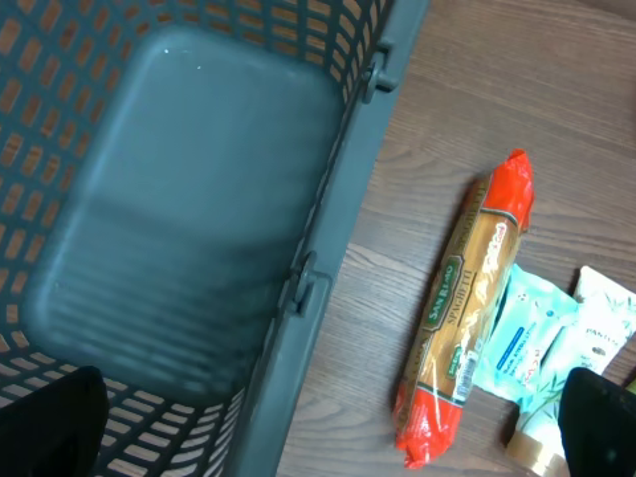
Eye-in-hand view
What's the depth of pixel (137, 453) in this frame in cm? No need to be exact. 29 centimetres
Find the depth of pixel (183, 219). Measure in cm. No need to be exact. 43 centimetres
What's the distance to pixel (25, 325) from the camera position in cm? No need to be exact. 40 centimetres
Answer this for the image: pixel (56, 390) closer to the camera than pixel (170, 367)? Answer yes or no. yes
what depth is pixel (259, 101) at
Measure in cm. No need to be exact. 46 centimetres
